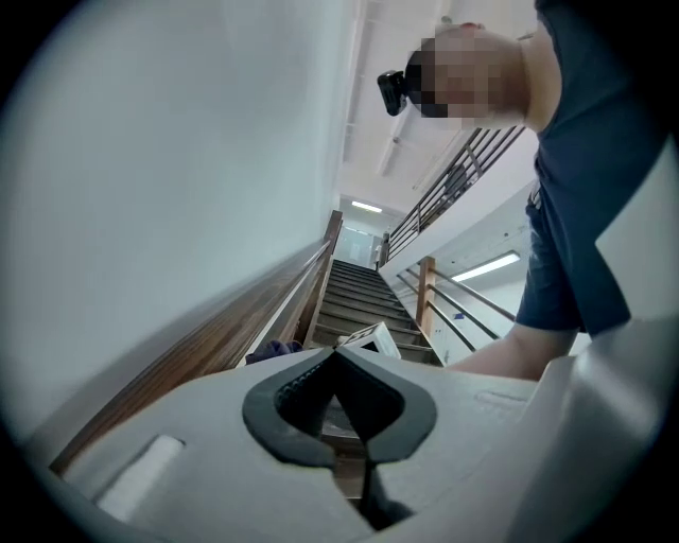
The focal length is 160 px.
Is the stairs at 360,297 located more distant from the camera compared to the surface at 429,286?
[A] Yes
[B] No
[A] Yes
